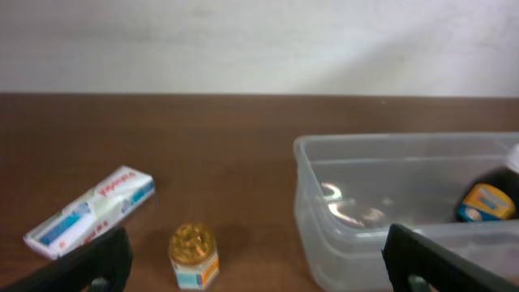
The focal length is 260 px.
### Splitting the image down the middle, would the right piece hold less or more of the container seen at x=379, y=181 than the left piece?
more

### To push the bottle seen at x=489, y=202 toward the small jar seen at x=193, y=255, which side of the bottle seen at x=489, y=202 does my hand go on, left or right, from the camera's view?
right

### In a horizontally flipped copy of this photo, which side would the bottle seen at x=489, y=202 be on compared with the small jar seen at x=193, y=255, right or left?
left

